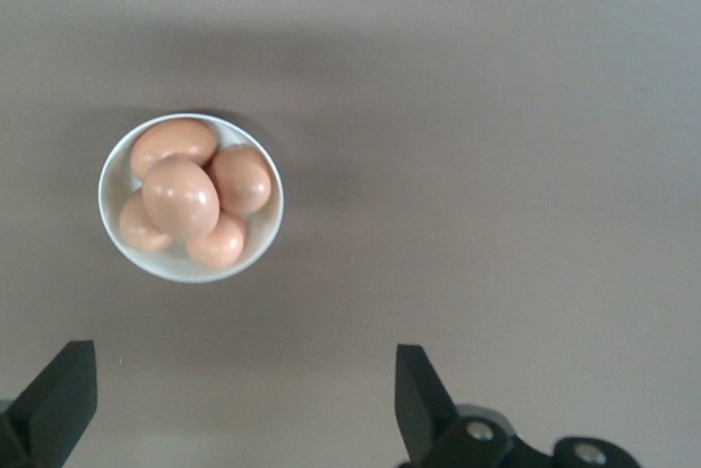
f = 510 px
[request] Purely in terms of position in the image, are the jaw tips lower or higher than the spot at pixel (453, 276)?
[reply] Lower.
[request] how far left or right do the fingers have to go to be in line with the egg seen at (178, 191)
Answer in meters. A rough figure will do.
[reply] Left: 0.05 m.
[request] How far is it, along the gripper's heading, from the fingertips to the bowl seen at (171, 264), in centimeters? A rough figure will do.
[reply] About 19 cm.
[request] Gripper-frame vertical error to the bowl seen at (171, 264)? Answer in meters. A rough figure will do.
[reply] Down: 0.03 m.
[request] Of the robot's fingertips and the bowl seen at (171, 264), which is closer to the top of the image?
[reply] The bowl seen at (171, 264).
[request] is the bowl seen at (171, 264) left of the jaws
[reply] Yes.
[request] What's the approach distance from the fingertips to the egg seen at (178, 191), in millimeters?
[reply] About 149 mm.
